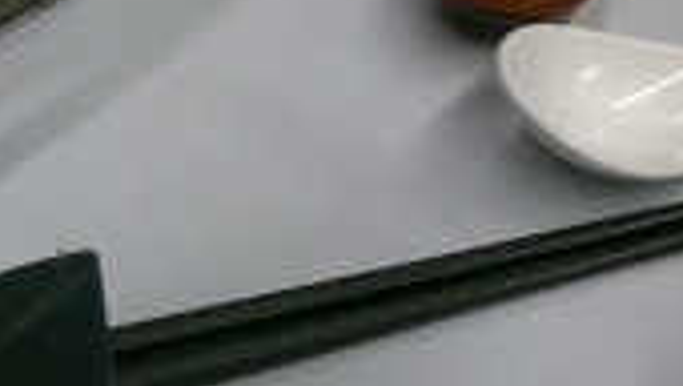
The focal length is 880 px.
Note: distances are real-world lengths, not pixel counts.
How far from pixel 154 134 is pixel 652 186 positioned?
10.3cm

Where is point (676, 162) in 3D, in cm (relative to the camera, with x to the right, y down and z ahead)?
(6.6, -0.6, 16.5)

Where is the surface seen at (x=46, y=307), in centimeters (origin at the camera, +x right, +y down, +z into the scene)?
(-2.5, 1.0, 7.8)

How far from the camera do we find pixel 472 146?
183mm

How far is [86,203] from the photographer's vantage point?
0.17 meters

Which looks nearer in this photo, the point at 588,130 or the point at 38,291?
the point at 38,291

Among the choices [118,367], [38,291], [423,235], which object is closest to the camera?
[38,291]

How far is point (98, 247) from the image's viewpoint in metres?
0.17

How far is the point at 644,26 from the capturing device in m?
0.21

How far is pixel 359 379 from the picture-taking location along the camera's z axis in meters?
0.15

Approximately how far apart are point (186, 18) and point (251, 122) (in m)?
0.04

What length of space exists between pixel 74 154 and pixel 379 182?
0.06m

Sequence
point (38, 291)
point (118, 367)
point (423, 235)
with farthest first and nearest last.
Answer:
point (423, 235), point (118, 367), point (38, 291)

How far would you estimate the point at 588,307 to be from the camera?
15.9 centimetres

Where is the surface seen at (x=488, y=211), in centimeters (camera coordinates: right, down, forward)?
(3.0, 0.4, 17.3)

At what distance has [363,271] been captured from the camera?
0.538 feet

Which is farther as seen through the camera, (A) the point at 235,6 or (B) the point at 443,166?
(A) the point at 235,6

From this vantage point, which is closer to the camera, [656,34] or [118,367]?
[118,367]

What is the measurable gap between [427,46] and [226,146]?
0.05 metres

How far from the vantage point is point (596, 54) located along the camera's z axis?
0.18 m

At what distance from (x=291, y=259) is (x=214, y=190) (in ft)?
0.07

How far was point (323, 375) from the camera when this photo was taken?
15.0cm
